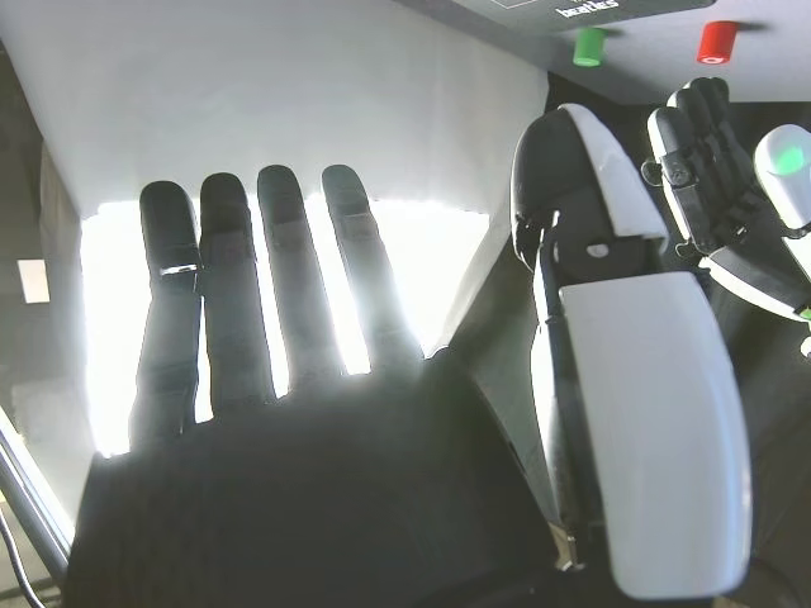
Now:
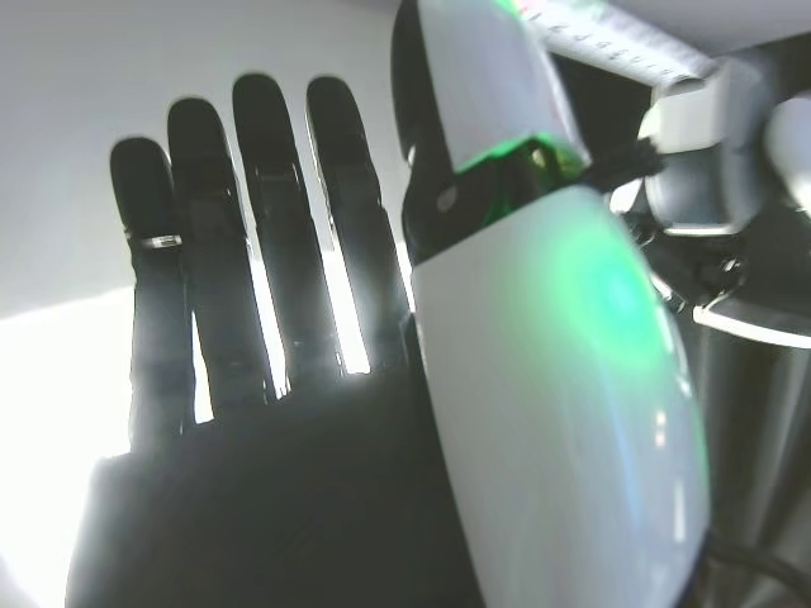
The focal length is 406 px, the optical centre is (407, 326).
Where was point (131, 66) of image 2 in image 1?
[268, 66]
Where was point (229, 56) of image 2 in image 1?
[329, 70]
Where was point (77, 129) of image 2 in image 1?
[229, 101]
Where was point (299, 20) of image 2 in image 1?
[378, 53]
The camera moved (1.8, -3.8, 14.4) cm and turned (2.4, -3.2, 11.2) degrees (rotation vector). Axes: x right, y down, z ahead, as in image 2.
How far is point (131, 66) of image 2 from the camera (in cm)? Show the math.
Match in image 1: (268, 66)
Lens distortion: too large to triangulate
Depth by eye ≈ 22.7 cm
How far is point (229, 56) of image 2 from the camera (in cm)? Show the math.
Match in image 1: (329, 70)
Lens distortion: too large to triangulate
Depth by eye ≈ 25.6 cm
